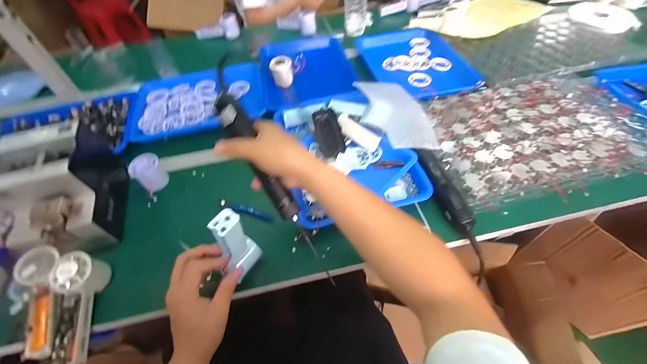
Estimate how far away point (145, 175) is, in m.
0.559
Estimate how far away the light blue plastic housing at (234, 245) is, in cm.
40.4
